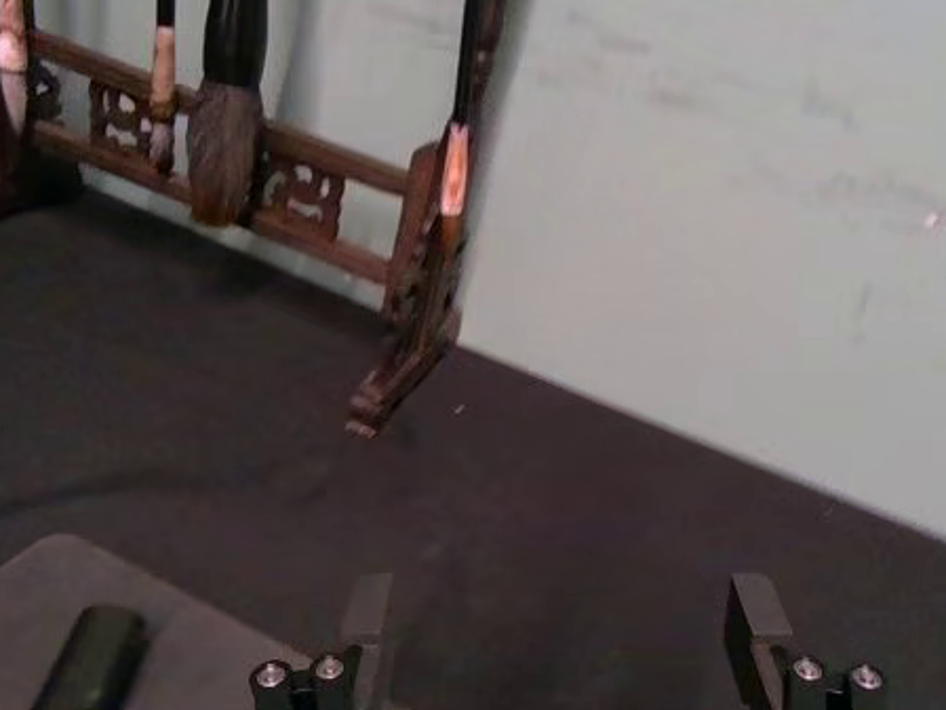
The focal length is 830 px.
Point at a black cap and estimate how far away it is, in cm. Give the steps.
Pixel: (89, 685)
Edges: (53, 669), (120, 704)
Span in pixels = √((120 − 53)² + (704 − 669)²) = 76 px
Real span ≈ 2.1 cm
Depth = focal length × real span / span in pixels = 830 × 2.1 / 76 = 22.9 cm
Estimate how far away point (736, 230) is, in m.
0.38
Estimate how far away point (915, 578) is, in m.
0.37
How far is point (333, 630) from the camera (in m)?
0.29
